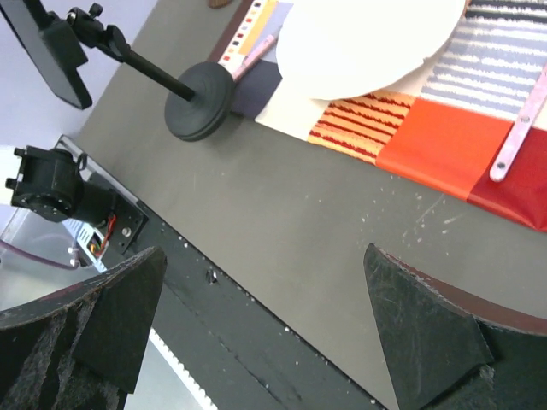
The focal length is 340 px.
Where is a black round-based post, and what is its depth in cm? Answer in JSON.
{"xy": [192, 120], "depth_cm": 43.4}
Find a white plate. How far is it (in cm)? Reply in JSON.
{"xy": [344, 49], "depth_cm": 39.7}
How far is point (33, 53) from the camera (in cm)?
29.8
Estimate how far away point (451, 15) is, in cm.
31.7
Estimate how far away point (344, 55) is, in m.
0.39
